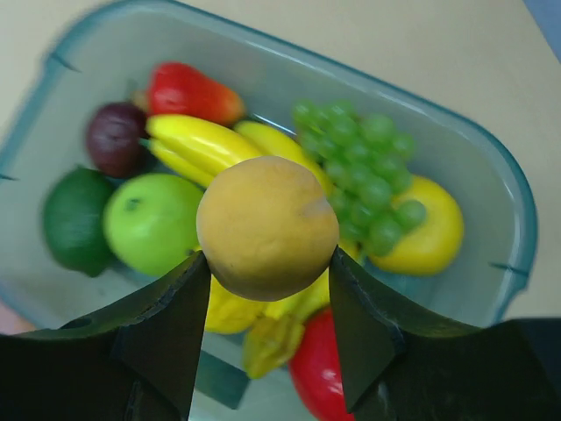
To grasp the dark fruit located at column 116, row 129, the gripper must open about 1.7 inches.
The vector from the red round fruit located at column 314, row 367 to the dark fruit located at column 116, row 129 has a length of 9.3 inches.
The estimated depth of the dark fruit located at column 116, row 129 from the camera is 11.0 inches.
The red round fruit located at column 314, row 367 is at a depth of 8.6 inches.
The true length of the dark fruit located at column 116, row 129, not its pixel size, is 2.5 inches.
